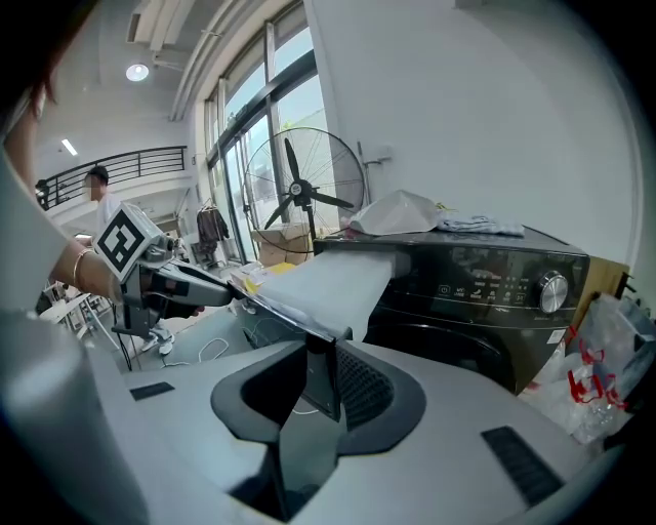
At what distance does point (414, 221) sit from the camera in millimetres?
294

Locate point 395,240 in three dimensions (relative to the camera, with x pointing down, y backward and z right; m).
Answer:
(-0.043, -0.258, 0.123)

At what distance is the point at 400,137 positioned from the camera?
68.6cm

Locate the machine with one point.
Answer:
[483, 297]

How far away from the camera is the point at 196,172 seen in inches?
101.71

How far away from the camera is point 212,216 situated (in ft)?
8.205

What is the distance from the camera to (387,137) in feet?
2.368

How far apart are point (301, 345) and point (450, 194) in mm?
985

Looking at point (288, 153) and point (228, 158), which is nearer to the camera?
point (288, 153)

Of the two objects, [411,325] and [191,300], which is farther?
[411,325]

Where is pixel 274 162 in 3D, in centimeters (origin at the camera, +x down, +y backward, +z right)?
(-120.3, -158.0, -59.8)

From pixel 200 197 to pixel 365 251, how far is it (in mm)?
4088

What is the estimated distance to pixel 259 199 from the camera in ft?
6.684

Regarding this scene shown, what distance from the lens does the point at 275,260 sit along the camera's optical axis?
4.704ft

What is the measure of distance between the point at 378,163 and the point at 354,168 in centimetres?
17.6

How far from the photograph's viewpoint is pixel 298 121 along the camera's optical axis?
1.277 m

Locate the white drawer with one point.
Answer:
(328,282)

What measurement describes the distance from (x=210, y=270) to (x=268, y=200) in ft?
8.644

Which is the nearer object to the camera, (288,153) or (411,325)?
(411,325)
